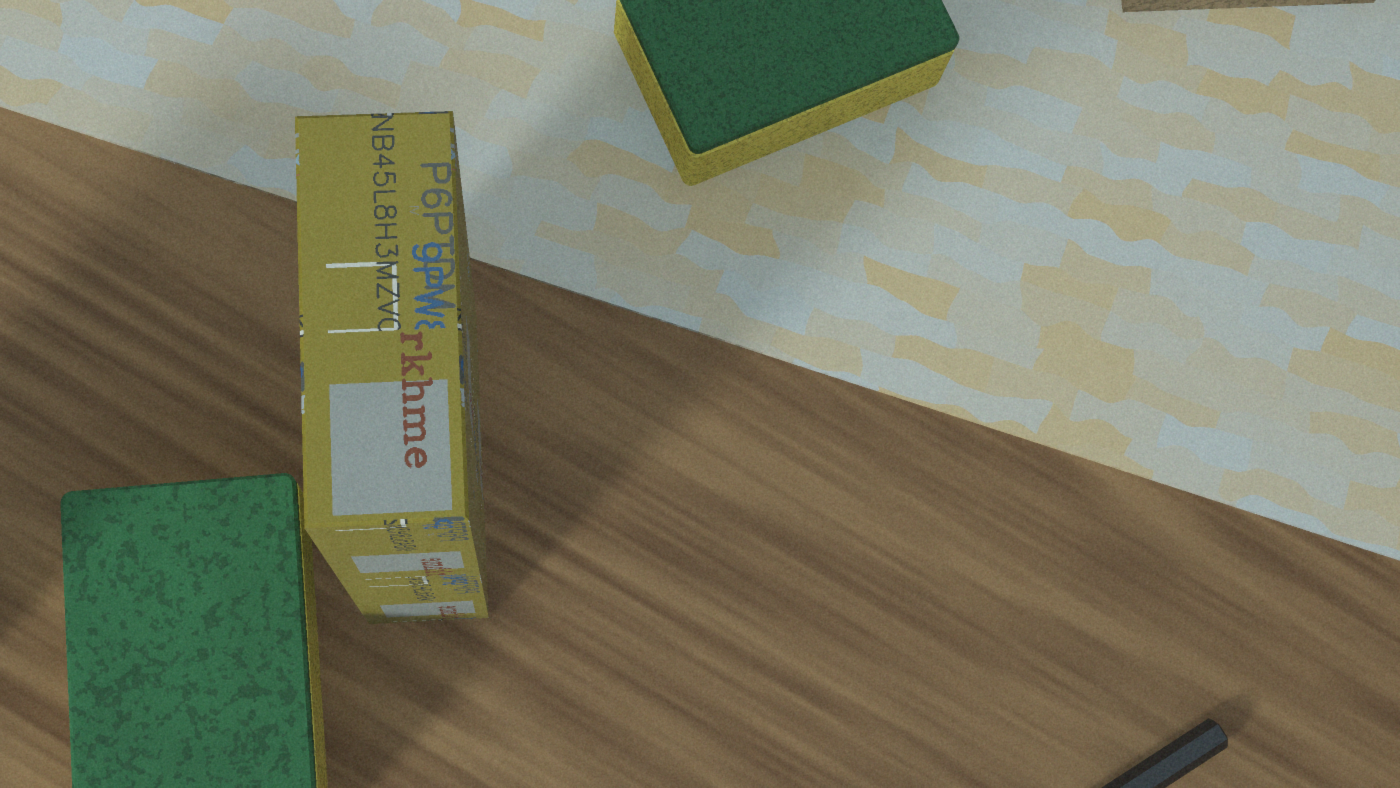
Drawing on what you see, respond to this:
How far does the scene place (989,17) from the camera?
689 mm

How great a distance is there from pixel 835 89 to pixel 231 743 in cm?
24.9

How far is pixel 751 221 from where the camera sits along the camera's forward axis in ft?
2.197

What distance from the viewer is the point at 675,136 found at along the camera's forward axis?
25.63 inches

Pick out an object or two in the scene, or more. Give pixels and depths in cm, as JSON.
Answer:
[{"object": "box", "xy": [390, 365], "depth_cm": 47.1}]

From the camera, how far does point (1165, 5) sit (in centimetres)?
68.9

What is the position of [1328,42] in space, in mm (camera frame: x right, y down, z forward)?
(197, -110, 695)

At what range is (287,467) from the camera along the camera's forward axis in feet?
2.119

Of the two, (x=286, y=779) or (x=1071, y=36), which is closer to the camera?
(x=286, y=779)

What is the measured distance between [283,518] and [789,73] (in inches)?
7.55

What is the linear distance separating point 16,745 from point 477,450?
0.532ft

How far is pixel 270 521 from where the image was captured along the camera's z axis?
60.3 centimetres

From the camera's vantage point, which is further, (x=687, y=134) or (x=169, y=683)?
(x=687, y=134)

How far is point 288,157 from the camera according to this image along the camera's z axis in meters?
0.664

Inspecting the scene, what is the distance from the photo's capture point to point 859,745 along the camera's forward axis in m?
0.640

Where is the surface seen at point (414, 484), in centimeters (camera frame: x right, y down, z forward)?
(-6.0, 1.9, 46.6)

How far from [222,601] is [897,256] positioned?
224 mm

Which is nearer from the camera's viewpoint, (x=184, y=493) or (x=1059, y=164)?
(x=184, y=493)
